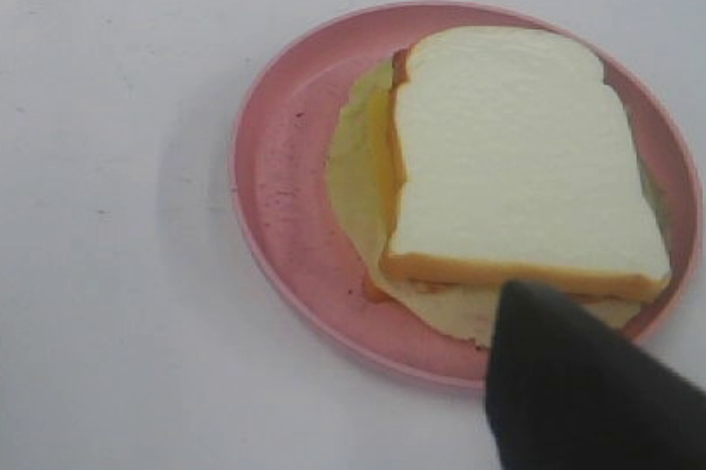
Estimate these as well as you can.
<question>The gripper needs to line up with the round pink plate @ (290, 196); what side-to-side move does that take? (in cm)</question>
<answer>Around 3.2 cm to the right.</answer>
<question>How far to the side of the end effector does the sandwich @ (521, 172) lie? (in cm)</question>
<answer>12.4 cm to the right or so.</answer>
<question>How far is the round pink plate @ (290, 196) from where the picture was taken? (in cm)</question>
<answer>The depth is 41.8 cm.</answer>
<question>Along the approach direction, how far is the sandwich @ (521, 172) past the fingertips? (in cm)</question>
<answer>Close to 23.0 cm.</answer>
